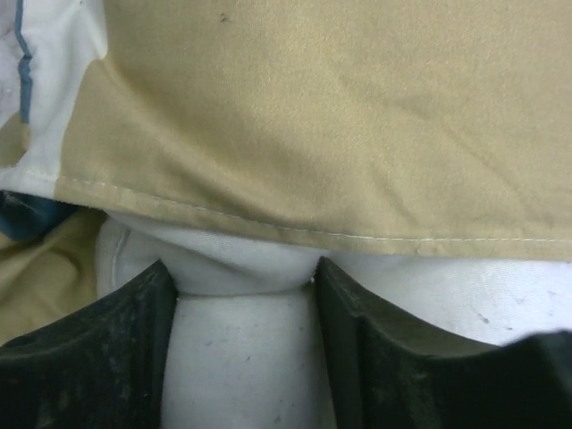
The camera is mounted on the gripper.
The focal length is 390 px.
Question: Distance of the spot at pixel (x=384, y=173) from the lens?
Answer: Approximately 12.4 centimeters.

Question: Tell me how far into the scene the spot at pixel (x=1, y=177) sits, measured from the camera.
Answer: Roughly 10.7 centimeters.

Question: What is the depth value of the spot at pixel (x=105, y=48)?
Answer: I'd say 12.0 centimeters.

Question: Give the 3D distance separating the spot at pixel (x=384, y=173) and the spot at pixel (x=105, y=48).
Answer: ~9.8 centimeters

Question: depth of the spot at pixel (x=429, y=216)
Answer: Roughly 13.6 centimeters from the viewpoint.

